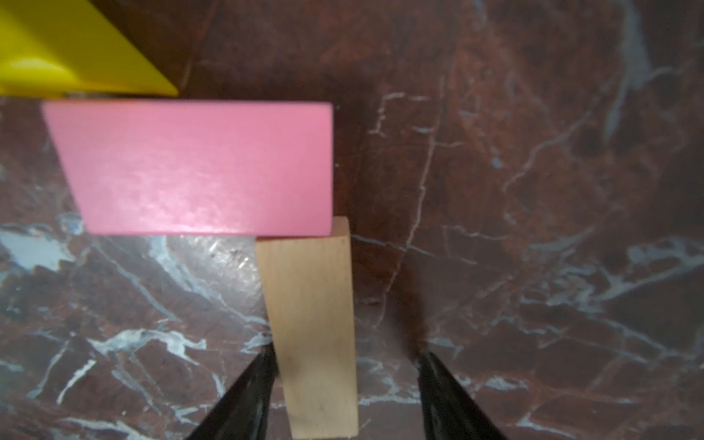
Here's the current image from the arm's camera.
Prompt: right of the claw: the pink block? Yes or no?
Response: no

Prompt: Up or down from the gripper's aim in the wrist cam: how far to the pink block (cm)? Tell me briefly.
Response: You need 7.3 centimeters up.

